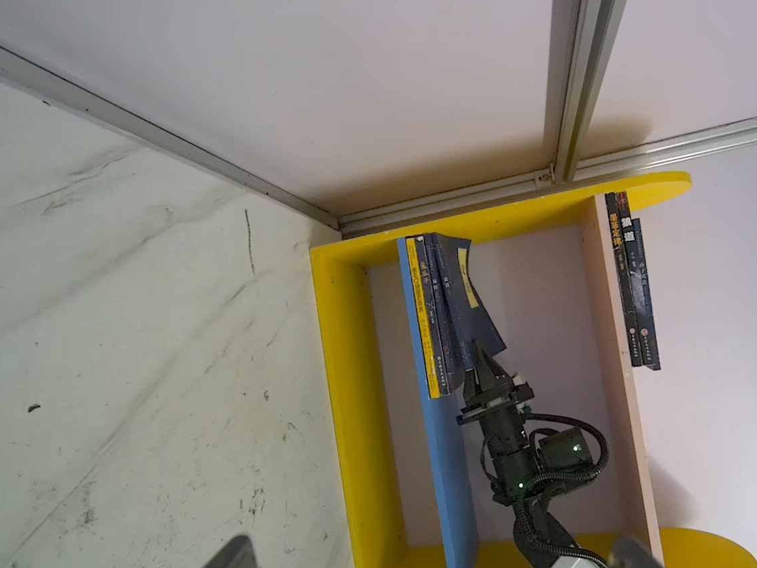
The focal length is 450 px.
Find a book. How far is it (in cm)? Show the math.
Location: (612, 197)
Endpoints: (615, 194), (636, 365)
Span in pixels = sqrt((636 - 615)**2 + (365 - 194)**2) = 172 px
Real span ~ 20.4 cm
Distance = focal length * real span / span in pixels = 450 * 20.4 / 172 = 53.4 cm
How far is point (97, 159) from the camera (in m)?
0.337
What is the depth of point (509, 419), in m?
0.619
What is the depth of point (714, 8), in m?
0.393
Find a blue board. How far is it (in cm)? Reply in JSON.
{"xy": [456, 507], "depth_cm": 67.0}
